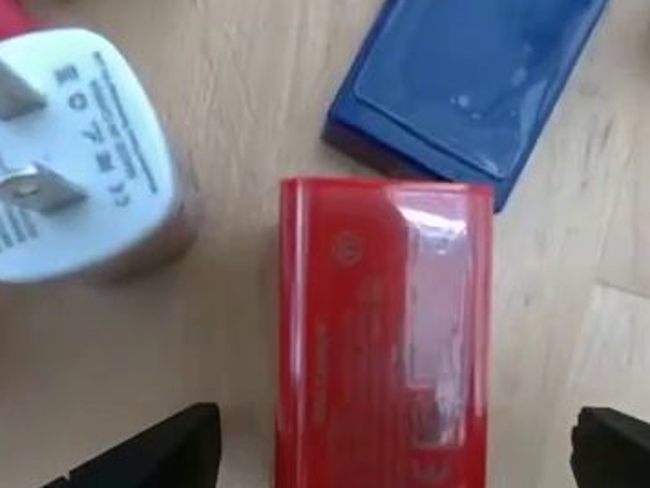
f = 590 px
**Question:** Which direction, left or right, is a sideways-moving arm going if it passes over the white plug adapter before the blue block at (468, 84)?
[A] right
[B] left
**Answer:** A

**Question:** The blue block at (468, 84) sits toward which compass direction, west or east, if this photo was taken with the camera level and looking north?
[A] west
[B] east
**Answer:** B

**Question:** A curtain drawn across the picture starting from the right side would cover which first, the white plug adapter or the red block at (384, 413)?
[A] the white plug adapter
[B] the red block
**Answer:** B

